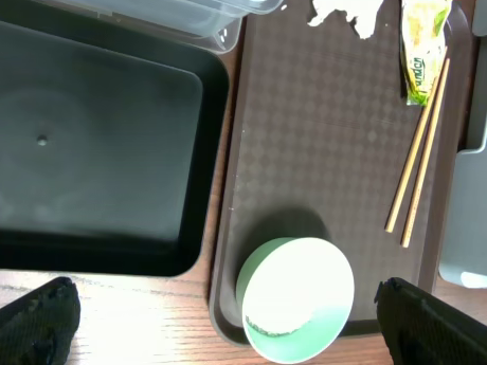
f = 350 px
Input: Which way must you shift to be aligned with the black tray near (56, 109): left or right?
Output: left
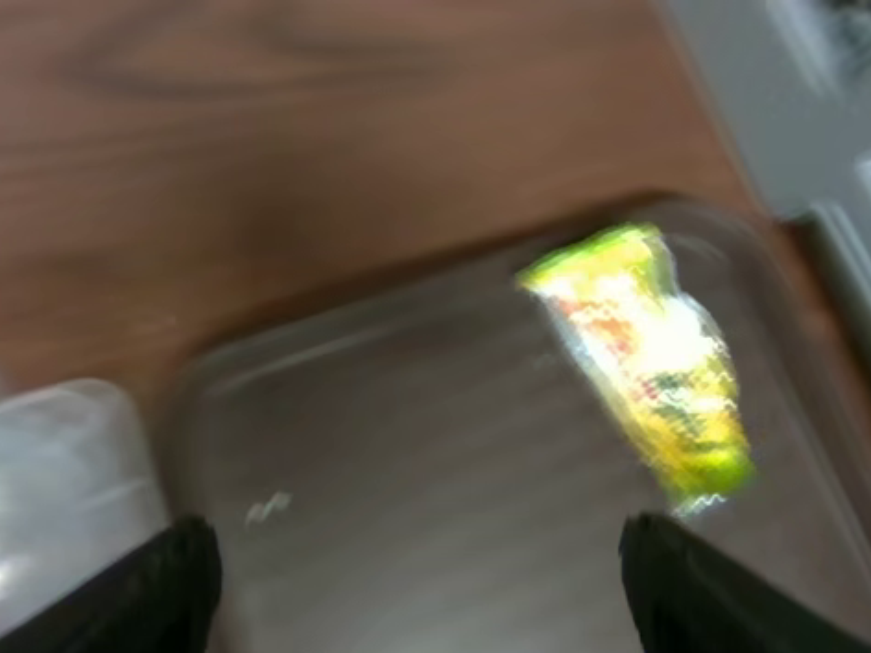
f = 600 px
Input: Which way must you shift to be aligned with the wrapper: left or right?
Output: right
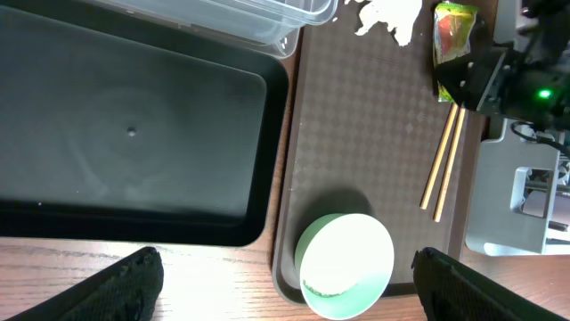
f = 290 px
Input: Which way must you shift to be aligned with the black tray near (143, 106): left or right?
Output: left
